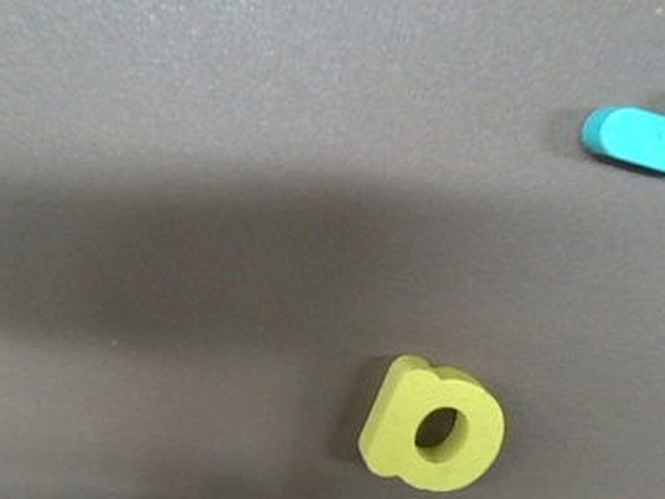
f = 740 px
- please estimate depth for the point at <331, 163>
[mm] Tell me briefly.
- The camera is 139 mm from the point at <331, 163>.
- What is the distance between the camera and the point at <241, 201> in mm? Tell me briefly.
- Roughly 138 mm from the viewpoint.
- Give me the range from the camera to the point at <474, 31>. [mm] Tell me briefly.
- Its depth is about 138 mm.
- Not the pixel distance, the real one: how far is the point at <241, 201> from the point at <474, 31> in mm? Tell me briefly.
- approx 52 mm
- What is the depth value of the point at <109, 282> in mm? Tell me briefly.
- The camera is 137 mm from the point at <109, 282>.
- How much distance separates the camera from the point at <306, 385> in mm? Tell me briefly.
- Maybe 147 mm.
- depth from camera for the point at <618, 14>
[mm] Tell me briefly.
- That's 141 mm.
